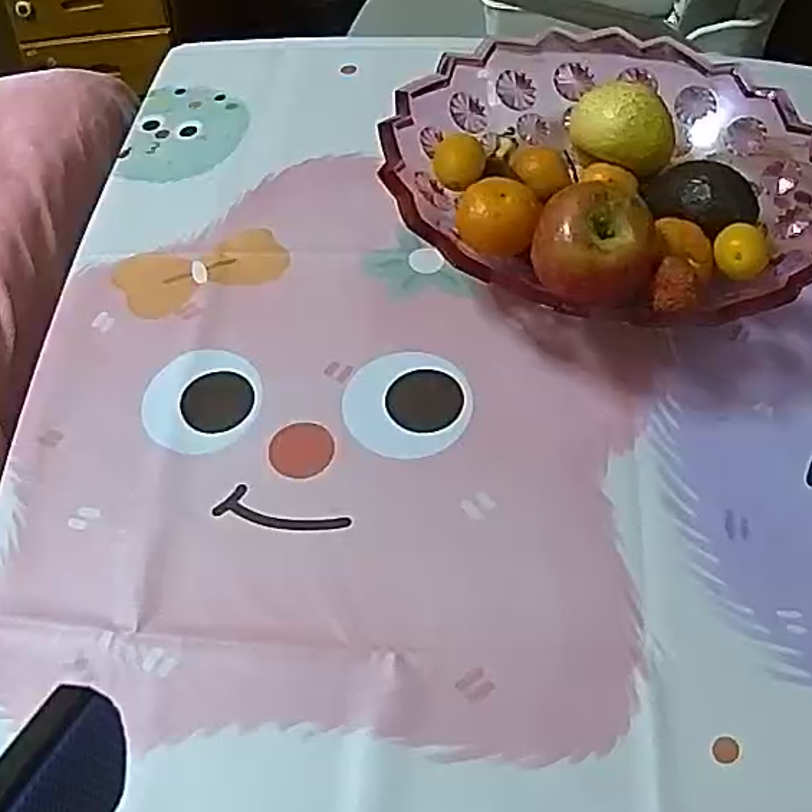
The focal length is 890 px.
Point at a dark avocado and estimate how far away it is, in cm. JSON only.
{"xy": [709, 194], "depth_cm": 48.1}
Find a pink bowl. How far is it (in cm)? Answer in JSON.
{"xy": [518, 91], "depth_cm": 55.7}
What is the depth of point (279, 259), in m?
0.521
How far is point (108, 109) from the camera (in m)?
0.854
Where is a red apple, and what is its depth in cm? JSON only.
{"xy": [598, 239], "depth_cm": 43.0}
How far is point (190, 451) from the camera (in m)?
0.444
